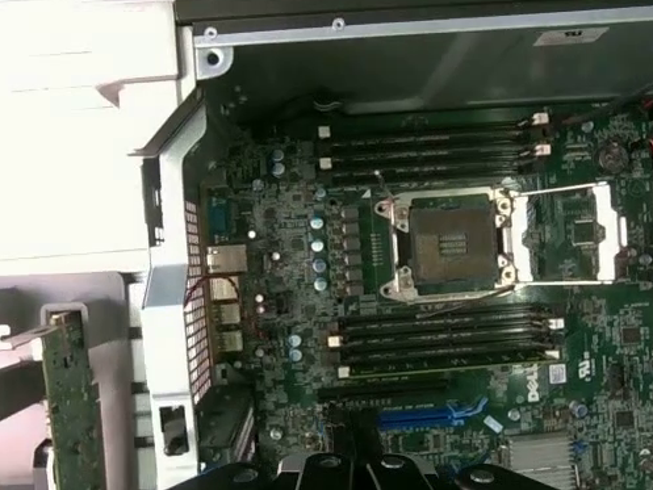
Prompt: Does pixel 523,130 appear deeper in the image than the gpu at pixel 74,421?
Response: yes

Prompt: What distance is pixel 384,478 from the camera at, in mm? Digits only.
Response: 101

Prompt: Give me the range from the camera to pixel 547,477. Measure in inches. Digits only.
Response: 13.7

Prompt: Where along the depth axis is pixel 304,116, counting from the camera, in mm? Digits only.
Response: 349

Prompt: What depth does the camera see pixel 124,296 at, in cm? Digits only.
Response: 36.3

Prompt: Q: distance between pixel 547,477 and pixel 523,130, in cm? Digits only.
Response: 23.8

